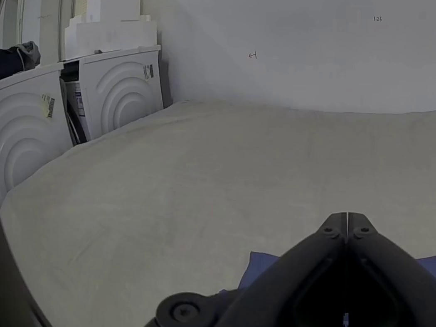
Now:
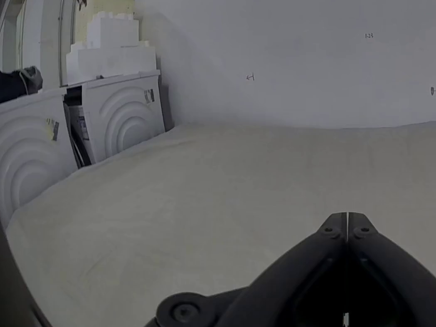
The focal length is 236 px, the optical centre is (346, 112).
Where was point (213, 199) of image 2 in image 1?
[208, 181]
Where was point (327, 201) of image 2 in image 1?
[327, 188]
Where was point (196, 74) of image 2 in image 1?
[197, 50]
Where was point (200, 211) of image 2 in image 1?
[194, 194]
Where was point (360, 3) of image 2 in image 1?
out of view
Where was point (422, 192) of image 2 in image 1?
[425, 184]
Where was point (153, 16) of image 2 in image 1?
out of view
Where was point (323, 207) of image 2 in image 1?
[323, 194]
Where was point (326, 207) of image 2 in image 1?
[326, 195]
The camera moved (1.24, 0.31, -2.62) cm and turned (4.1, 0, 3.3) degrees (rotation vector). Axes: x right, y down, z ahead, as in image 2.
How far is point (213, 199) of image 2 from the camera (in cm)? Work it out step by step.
In image 1: (208, 181)
Lens distortion: too large to triangulate
Estimated depth ≈ 50.6 cm
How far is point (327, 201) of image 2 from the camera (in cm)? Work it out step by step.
In image 1: (327, 188)
Lens distortion: small
Corrected for the turn = (327, 188) rotated by (-4.1, 0, -3.3) degrees = (332, 208)
Parallax in y = 208 - 201 = 7 px, too small to triangulate
Estimated depth ≈ 53.3 cm
